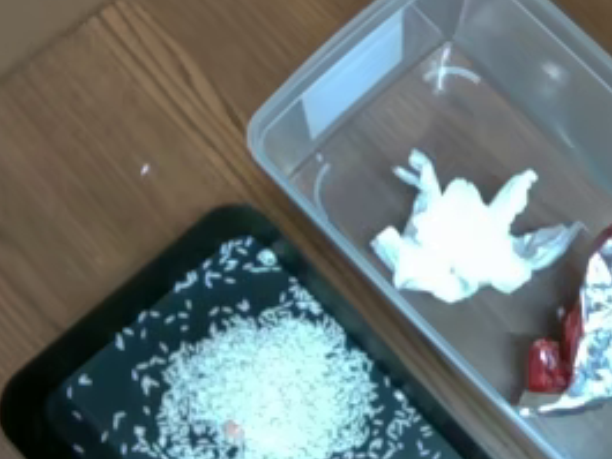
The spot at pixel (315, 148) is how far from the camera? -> 50 cm
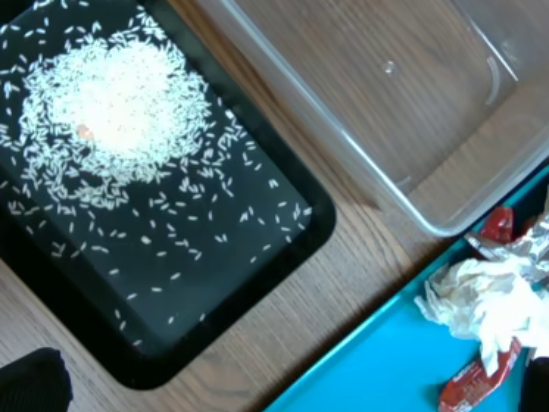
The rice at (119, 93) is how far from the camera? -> 35 cm
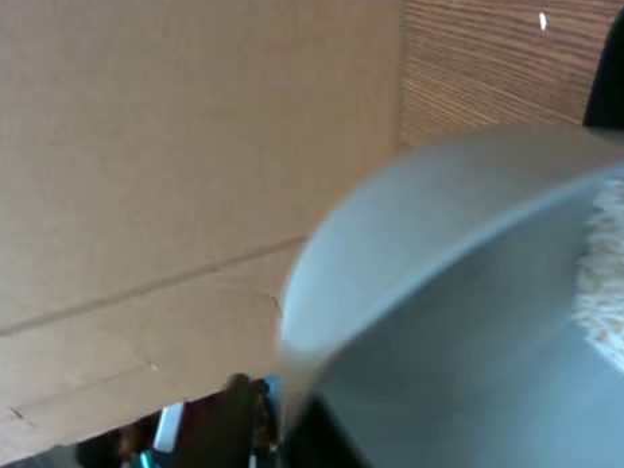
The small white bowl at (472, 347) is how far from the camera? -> 15 cm
